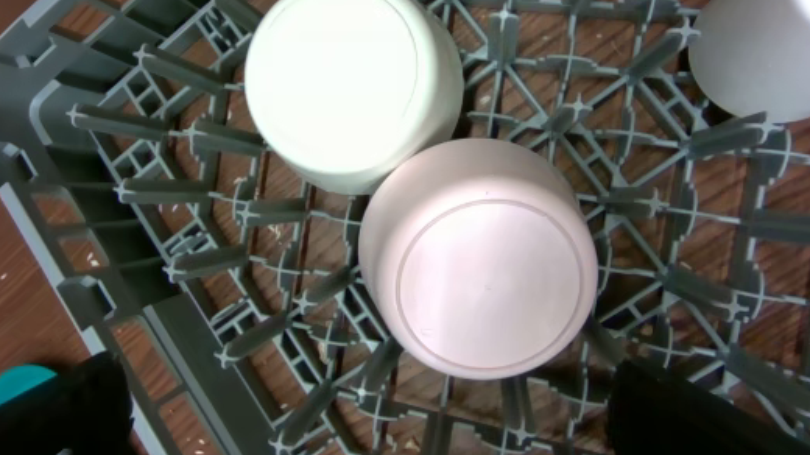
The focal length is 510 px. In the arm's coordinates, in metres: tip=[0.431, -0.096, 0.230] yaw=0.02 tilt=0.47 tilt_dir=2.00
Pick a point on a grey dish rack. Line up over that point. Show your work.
Grey dish rack: pixel (108, 122)
Going straight down, the gripper lands at: (428, 276)
Error right in the image: about -0.190 m
Error up in the image: about 0.078 m
Image right, in the arm's axes = (cos(yaw), sin(yaw)) = (cos(0.02), sin(0.02)) = (1.000, 0.020)
Image up, in the arm's axes = (-sin(yaw), cos(yaw)) = (-0.020, 1.000)
Move = error right * image right + error up * image up = -0.190 * (1.000, 0.020) + 0.078 * (-0.020, 1.000) = (-0.192, 0.074) m
Target = tip + move = (0.431, -0.096) + (-0.192, 0.074) = (0.239, -0.022) m
Length of the move = sqrt((-0.192)^2 + 0.074^2) = 0.206 m
Lined up before the move (within 0.02 m)? 0.206 >= 0.02, so no
